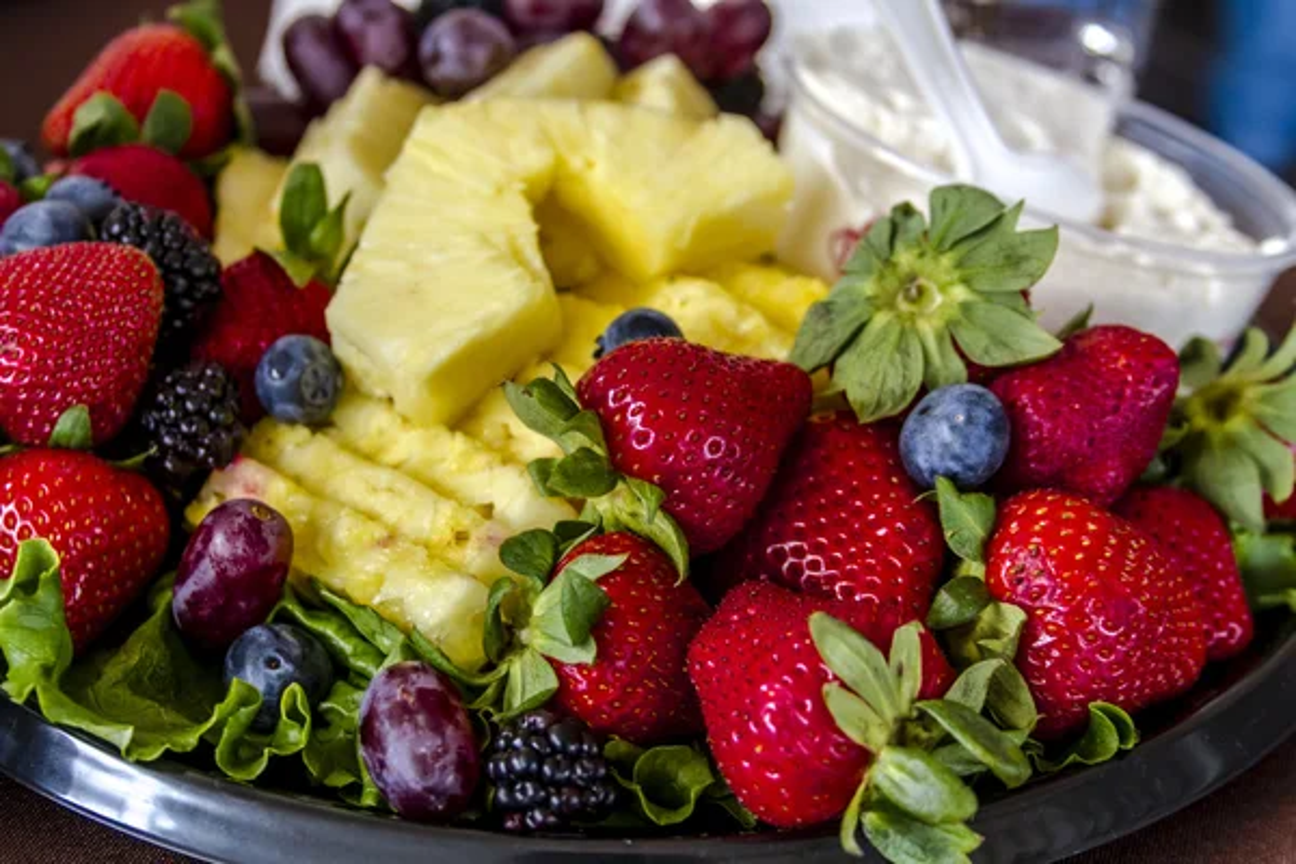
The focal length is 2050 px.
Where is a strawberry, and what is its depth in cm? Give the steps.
Position in the image: (837, 722)
Edges: (694, 640), (975, 800)
Size in the image = √((975 - 694)² + (800 - 640)²) = 323 px
Actual size ≈ 4.5 cm
Depth = focal length × actual size / size in the image = 2050 × 4.5 / 323 = 28.6 cm
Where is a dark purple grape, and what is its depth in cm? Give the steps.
Position in the image: (420, 744)
Edges: (396, 664), (443, 819)
Size in the image = √((443 - 396)² + (819 - 664)²) = 162 px
Actual size ≈ 2.4 cm
Depth = focal length × actual size / size in the image = 2050 × 2.4 / 162 = 30.4 cm
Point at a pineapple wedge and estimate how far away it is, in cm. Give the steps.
Position in the image: (484, 234)
Edges: (329, 325), (757, 135)
Size in the image = √((757 - 329)² + (325 - 135)²) = 468 px
Actual size ≈ 8.7 cm
Depth = focal length × actual size / size in the image = 2050 × 8.7 / 468 = 38.1 cm
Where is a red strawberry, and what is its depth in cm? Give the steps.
Position in the image: (774, 709)
Edges: (735, 588), (811, 824)
Size in the image = √((811 - 735)² + (824 - 588)²) = 248 px
Actual size ≈ 3.5 cm
Depth = focal length × actual size / size in the image = 2050 × 3.5 / 248 = 28.9 cm
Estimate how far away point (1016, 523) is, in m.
0.319
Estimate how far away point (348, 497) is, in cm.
35.2
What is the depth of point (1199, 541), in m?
0.353
